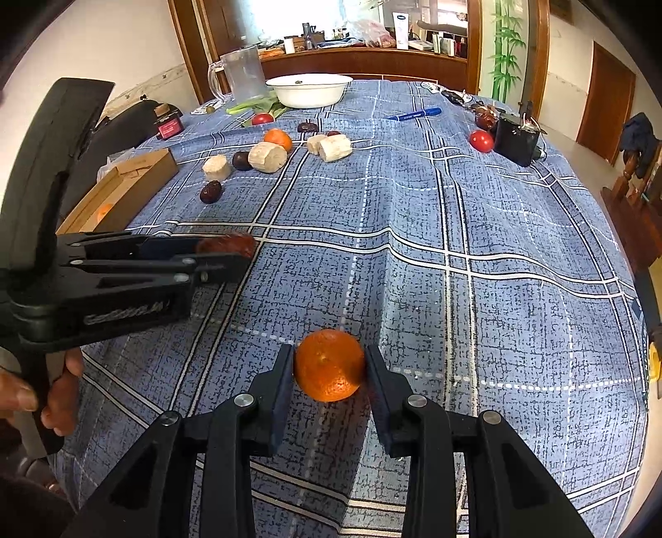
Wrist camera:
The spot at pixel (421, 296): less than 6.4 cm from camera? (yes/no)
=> No.
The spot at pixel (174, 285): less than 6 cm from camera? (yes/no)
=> No.
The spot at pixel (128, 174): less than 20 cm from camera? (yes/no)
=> No.
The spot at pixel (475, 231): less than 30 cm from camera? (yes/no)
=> Yes.
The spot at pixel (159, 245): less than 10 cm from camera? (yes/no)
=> No.
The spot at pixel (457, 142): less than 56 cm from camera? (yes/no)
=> Yes.
